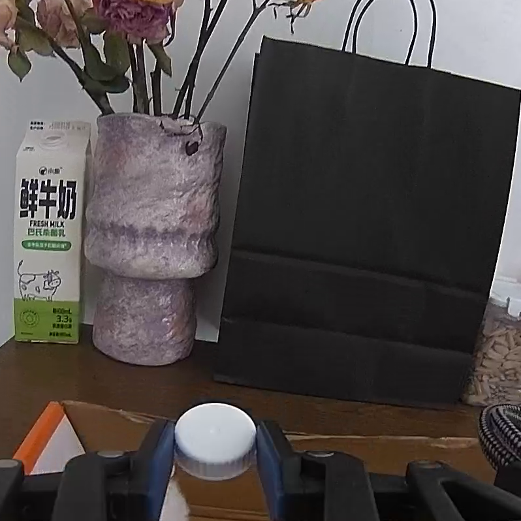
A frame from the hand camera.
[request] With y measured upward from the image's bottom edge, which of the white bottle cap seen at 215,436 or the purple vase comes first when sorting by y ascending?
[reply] The white bottle cap.
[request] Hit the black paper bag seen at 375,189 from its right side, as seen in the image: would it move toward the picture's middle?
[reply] Yes.
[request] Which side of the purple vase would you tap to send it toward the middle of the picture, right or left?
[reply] Left.
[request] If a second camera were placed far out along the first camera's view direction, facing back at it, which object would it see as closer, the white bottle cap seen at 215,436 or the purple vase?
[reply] The purple vase.
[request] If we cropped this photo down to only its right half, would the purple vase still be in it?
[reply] No.
